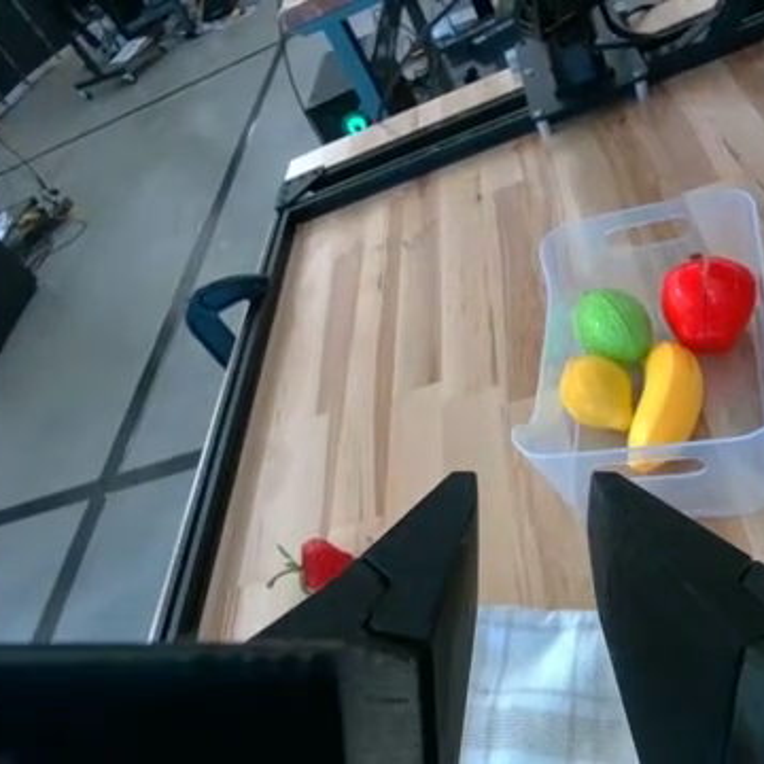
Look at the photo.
Which way must you shift to be aligned with the red fruit located at [712, 283]: left or right?
Right!
Which way must you shift to be aligned with the banana located at [673, 374]: left or right?
Right!
Which way must you shift to be aligned with the lemon located at [593, 389]: left or right?
Right!
Which way must you shift to be aligned with the green fruit located at [612, 321]: left or right?
Right!
tcp to the green fruit located at [612, 321] along the approach axis, how far
32.4 centimetres or so.
What's the approach distance from the fingertips to the banana located at [673, 374]?
The banana located at [673, 374]: 28.1 centimetres.
What distance is the red fruit located at [712, 283] from the camera at?
Around 39.6 centimetres.
